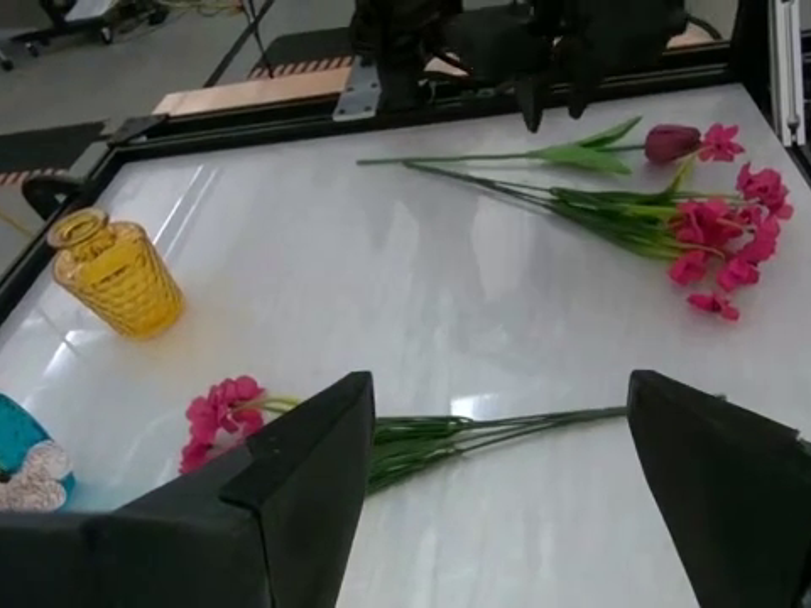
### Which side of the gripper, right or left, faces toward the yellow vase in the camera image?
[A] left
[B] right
[A]

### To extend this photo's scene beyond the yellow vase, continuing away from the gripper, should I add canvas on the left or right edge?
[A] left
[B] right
[A]

